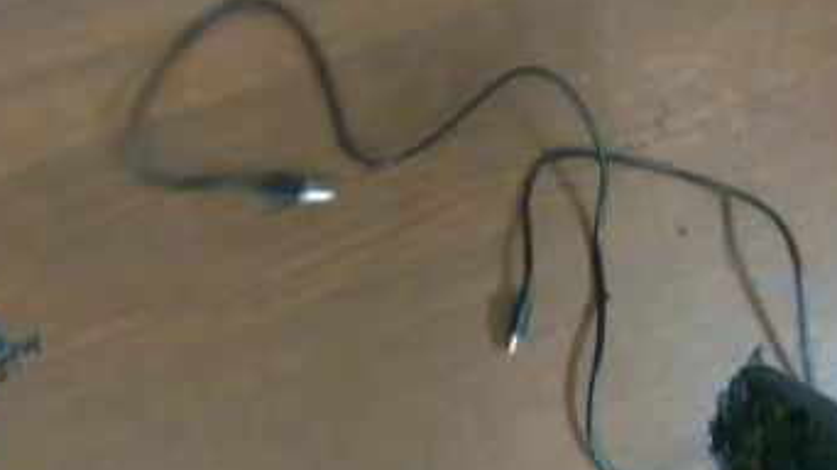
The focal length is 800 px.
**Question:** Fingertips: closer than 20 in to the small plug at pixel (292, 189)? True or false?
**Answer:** true

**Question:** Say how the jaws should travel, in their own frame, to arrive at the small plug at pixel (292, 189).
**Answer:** left 1.3 in, down 4.7 in, forward 9.7 in

